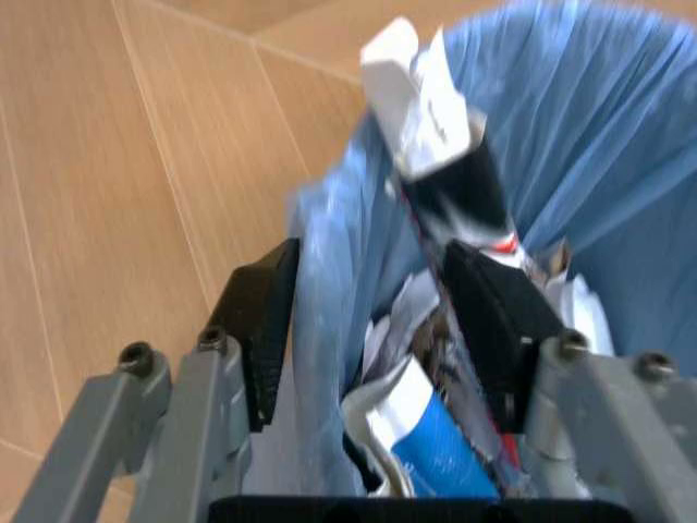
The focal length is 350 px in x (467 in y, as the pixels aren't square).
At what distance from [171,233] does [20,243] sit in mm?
160

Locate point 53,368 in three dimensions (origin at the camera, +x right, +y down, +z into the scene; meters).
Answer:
(-0.299, 0.081, 0.357)

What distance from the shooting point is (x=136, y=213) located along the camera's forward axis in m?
0.40

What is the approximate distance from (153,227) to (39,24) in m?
0.28

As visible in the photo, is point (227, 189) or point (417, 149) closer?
point (417, 149)

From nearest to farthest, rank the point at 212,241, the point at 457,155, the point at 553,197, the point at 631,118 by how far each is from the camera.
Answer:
the point at 457,155 < the point at 631,118 < the point at 553,197 < the point at 212,241

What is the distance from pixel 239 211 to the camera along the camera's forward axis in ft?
1.34

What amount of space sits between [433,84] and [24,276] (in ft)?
1.51

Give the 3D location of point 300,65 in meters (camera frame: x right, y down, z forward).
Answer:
(-0.060, -0.197, 0.467)

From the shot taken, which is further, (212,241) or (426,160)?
(212,241)

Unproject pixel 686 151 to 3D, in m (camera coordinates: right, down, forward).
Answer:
(0.180, -0.044, 0.184)

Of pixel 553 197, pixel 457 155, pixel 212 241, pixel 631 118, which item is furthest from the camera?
pixel 212 241

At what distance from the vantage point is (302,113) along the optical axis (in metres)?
0.45

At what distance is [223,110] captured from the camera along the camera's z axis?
443mm

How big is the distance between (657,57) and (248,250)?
352 mm

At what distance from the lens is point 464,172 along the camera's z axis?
0.400 ft

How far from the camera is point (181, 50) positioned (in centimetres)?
46.5

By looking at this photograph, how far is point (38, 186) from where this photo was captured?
0.40 metres

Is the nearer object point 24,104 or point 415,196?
point 415,196

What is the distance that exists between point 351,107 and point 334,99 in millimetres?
23

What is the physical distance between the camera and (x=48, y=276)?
378mm

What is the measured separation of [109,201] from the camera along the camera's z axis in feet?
1.33

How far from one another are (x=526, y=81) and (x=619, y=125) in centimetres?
5.7
